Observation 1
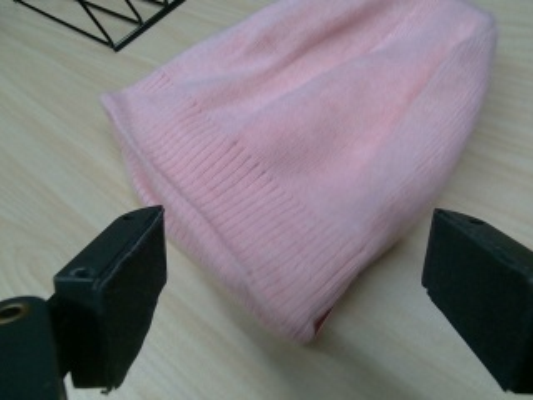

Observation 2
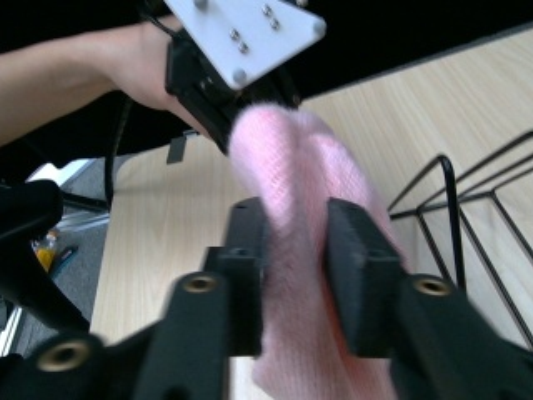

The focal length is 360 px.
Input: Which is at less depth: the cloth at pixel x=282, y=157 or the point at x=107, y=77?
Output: cloth at pixel x=282, y=157
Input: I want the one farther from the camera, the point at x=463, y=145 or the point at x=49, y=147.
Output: point at x=49, y=147
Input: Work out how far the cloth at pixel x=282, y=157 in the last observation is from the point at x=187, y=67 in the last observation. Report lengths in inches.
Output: 4.7
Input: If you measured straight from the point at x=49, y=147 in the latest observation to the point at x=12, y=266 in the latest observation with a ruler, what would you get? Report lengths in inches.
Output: 40.0
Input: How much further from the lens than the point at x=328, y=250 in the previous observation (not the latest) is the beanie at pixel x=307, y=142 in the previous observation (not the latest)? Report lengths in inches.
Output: 1.5
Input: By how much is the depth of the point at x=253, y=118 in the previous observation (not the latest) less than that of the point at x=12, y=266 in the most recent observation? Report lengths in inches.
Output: 10.0
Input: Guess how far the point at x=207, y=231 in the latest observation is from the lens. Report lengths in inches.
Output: 14.7
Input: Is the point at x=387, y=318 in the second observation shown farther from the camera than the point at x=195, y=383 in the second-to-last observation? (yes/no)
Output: no
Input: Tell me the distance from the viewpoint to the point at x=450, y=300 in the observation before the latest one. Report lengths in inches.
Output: 3.4
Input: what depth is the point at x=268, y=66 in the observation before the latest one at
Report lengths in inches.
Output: 8.5
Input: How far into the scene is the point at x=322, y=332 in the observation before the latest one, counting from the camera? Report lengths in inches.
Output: 6.2
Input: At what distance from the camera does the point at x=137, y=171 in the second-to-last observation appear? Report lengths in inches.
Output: 8.2
